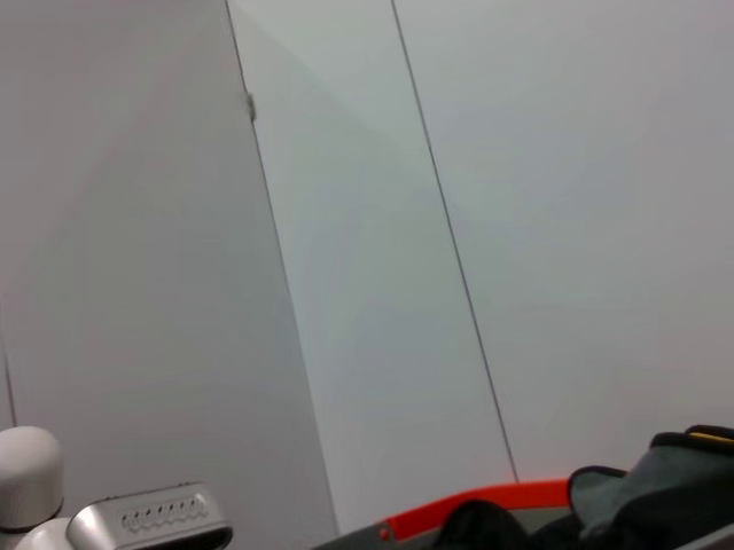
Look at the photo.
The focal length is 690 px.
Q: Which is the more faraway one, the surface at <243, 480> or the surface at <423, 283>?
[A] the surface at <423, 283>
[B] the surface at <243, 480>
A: [B]
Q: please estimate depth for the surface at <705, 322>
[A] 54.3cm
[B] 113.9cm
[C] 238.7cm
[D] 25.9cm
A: [A]
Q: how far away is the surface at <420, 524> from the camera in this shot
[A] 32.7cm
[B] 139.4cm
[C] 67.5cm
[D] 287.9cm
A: [C]
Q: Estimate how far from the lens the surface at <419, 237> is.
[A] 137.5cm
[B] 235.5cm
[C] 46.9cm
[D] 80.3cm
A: [D]
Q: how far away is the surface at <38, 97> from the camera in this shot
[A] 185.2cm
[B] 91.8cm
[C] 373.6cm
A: [B]
